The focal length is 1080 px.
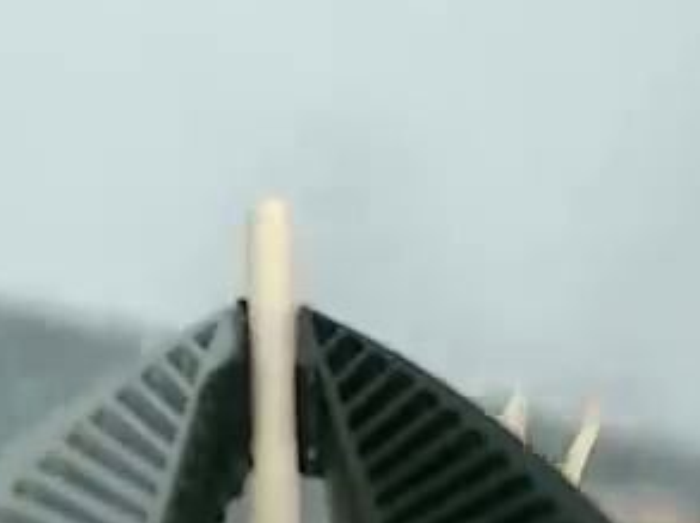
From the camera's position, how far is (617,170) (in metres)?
0.54

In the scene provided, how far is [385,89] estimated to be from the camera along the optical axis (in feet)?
1.69

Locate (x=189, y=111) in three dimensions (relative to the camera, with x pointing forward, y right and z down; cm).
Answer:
(52.7, -7.9, -7.4)

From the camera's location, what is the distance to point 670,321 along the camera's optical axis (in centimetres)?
61.3

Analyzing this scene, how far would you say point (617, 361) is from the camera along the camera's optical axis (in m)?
0.63

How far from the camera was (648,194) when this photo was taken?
0.55 m

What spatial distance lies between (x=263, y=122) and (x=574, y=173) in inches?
6.28

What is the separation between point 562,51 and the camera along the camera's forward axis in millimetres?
495

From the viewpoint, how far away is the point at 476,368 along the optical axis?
0.63m

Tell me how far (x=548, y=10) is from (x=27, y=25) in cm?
24.1

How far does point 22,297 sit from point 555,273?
0.908 feet

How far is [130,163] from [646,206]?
26.7cm

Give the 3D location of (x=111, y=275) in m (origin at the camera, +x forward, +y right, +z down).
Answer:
(0.560, -0.123, 0.007)

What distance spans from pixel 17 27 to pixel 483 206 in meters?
0.25

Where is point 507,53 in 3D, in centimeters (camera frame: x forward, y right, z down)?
(49.8, 7.4, -9.7)

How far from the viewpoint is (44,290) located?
52.4 centimetres

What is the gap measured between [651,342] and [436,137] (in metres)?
0.19

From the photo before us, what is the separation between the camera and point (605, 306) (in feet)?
1.99
